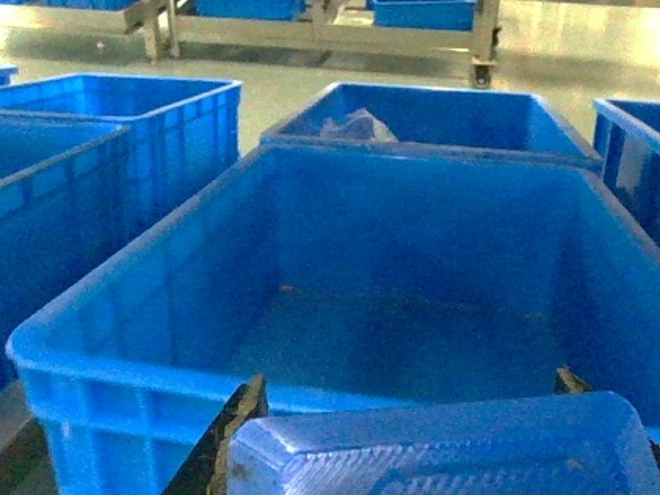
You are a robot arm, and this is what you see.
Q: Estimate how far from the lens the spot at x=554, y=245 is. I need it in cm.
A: I'd estimate 60cm.
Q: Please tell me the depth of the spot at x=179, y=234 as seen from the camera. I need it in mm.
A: It's roughly 411mm from the lens.
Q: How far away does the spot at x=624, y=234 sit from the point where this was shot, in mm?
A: About 430mm from the camera.
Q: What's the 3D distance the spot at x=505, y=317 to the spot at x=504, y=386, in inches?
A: It comes to 4in.
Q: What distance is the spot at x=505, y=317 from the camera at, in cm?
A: Estimated at 62cm.
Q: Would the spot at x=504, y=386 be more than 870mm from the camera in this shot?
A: no
